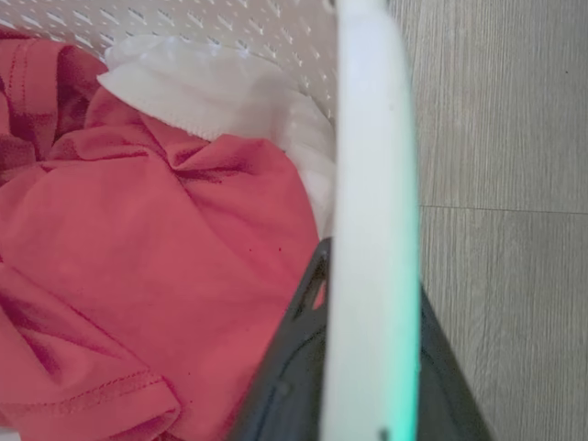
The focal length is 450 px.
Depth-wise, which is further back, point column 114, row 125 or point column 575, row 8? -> point column 575, row 8
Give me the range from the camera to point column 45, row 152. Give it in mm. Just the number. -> 210
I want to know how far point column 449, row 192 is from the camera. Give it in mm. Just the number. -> 361
